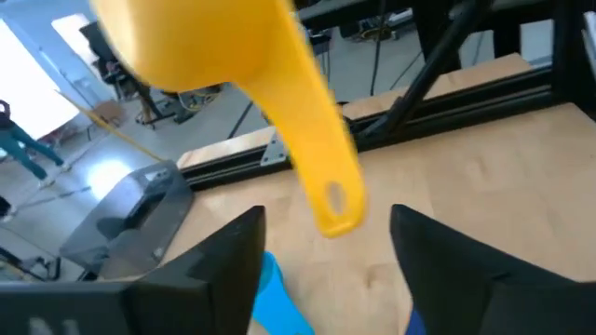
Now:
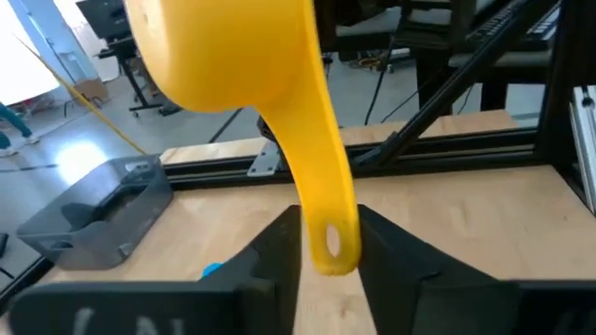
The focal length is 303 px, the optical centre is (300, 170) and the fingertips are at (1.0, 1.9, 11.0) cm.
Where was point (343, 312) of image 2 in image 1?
[368, 283]
